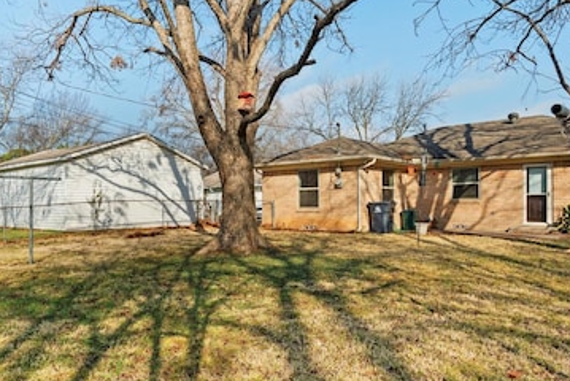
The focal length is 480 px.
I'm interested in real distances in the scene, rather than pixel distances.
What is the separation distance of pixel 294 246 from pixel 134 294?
17.4ft

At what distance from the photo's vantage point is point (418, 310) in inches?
201

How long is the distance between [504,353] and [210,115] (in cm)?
697

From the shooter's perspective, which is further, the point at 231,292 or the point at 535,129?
the point at 535,129

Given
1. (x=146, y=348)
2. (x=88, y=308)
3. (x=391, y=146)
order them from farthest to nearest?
(x=391, y=146) → (x=88, y=308) → (x=146, y=348)

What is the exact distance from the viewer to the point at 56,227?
1825 centimetres

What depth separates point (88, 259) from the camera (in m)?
9.40

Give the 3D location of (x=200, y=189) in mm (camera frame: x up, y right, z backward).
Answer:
(12, -3871, -21822)

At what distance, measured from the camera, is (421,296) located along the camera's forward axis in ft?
19.0

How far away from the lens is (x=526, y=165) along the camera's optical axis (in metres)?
14.4

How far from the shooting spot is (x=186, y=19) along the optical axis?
31.4 feet

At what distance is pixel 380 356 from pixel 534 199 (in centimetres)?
1266

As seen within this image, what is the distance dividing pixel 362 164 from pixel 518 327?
1030 centimetres

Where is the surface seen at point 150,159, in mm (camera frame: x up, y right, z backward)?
(1266, -5630, -19807)

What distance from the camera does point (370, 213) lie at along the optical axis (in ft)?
48.2

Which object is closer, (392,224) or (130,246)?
(130,246)

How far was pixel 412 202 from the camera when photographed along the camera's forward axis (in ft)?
54.7

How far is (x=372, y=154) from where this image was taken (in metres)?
14.3

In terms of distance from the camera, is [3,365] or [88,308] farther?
[88,308]

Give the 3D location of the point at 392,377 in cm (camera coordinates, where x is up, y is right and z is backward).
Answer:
(-130, 75, -328)

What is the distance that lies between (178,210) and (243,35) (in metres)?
12.3

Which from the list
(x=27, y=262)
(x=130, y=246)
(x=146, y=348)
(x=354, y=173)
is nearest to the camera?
(x=146, y=348)

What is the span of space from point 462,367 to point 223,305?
2.77 metres
